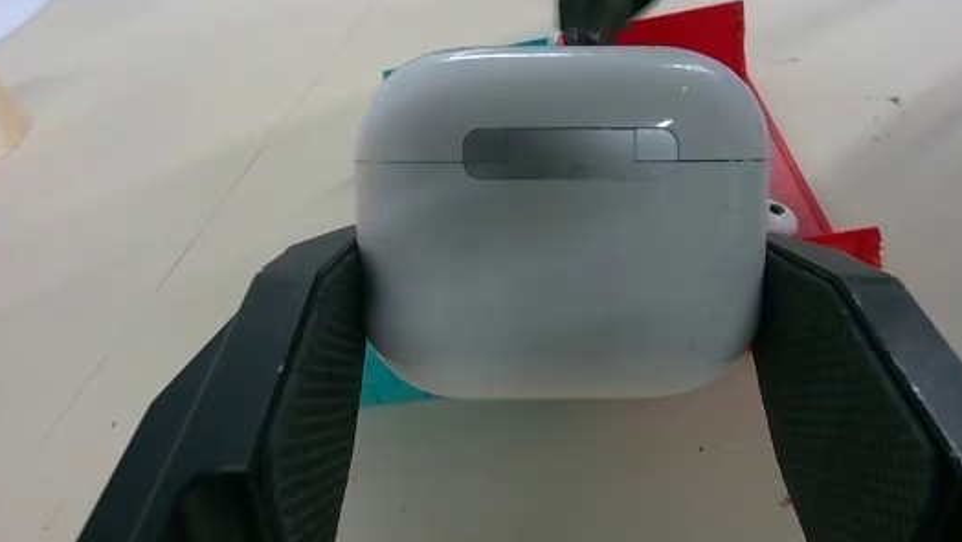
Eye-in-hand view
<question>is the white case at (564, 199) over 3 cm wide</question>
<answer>Yes.</answer>
